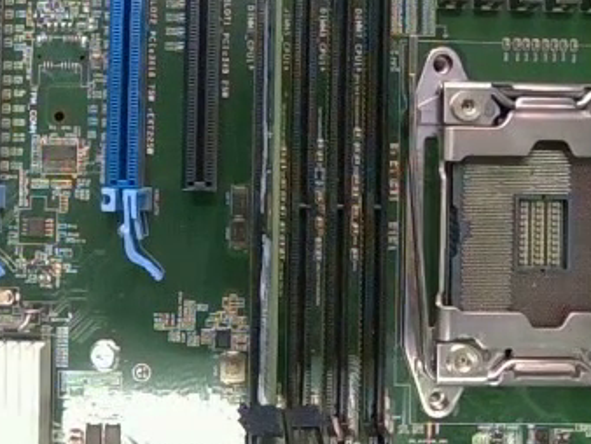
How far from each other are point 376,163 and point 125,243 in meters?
0.073

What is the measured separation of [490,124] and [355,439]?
0.095m

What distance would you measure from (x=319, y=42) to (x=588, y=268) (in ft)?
0.325

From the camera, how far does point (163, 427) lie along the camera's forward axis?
195 mm

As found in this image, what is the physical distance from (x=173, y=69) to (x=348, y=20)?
5.1cm

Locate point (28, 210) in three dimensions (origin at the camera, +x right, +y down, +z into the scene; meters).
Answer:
(-0.075, -0.003, 0.189)

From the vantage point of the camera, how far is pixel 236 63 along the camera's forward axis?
192 millimetres

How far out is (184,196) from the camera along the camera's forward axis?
0.631 feet

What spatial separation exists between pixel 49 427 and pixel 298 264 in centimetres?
8.2

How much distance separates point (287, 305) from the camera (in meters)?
0.194

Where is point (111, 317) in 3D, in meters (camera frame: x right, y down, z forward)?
(-0.052, 0.027, 0.192)

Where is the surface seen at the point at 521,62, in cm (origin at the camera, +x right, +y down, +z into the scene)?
(6.5, -4.6, 19.8)

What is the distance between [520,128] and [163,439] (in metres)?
0.131

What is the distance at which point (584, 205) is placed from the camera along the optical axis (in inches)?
7.85

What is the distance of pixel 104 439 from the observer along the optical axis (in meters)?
0.193

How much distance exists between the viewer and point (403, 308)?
0.198 meters

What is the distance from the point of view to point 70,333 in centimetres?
19.1

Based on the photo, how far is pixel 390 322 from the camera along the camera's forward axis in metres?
0.198
